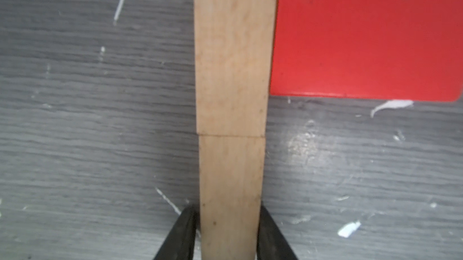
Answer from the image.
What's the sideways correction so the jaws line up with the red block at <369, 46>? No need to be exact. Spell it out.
Four centimetres right

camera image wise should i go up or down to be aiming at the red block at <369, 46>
Up

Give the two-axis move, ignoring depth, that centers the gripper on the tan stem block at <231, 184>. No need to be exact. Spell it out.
Zero centimetres right / three centimetres up

